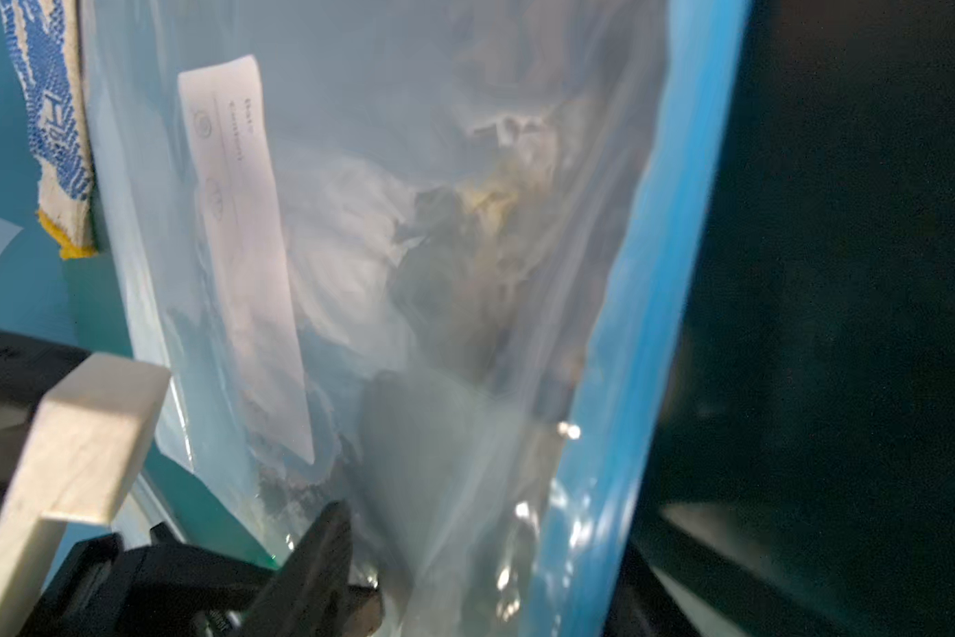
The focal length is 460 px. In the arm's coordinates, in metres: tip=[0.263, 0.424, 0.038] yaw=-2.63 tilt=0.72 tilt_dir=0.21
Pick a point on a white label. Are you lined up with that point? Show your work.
White label: at (221, 95)
Spot straight below the gripper: (508, 484)
Offset right in the image ≈ -0.110 m
Offset up in the image ≈ 0.086 m
Image right, in the arm's axes = (cos(yaw), sin(yaw)) = (cos(-2.63), sin(-2.63)) = (-0.872, -0.490)
Image up, in the arm's axes = (-sin(yaw), cos(yaw)) = (0.490, -0.872)
Move = offset right · image right + offset up · image up = -0.110 · (-0.872, -0.490) + 0.086 · (0.490, -0.872) = (0.138, -0.021) m
Target = tip + move = (0.263, 0.424) + (0.138, -0.021) = (0.401, 0.403) m
Distance to move = √(0.138² + (-0.021)²) = 0.140 m
Lined up (within 0.02 m)? 0.140 ≥ 0.02, so no
